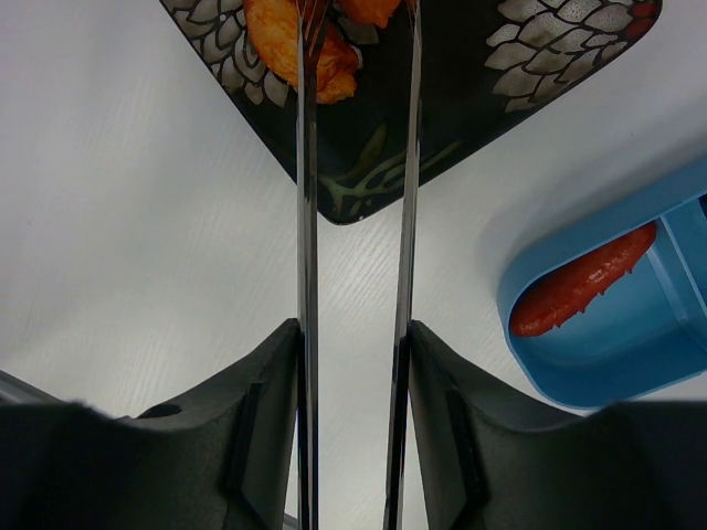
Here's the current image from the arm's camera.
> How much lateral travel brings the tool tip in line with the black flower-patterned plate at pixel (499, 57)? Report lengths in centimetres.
Right: 7.4 centimetres
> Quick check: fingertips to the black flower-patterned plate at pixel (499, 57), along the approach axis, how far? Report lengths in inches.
Around 5.5 inches
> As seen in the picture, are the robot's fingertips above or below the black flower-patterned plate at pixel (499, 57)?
Below
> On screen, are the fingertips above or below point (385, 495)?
Above
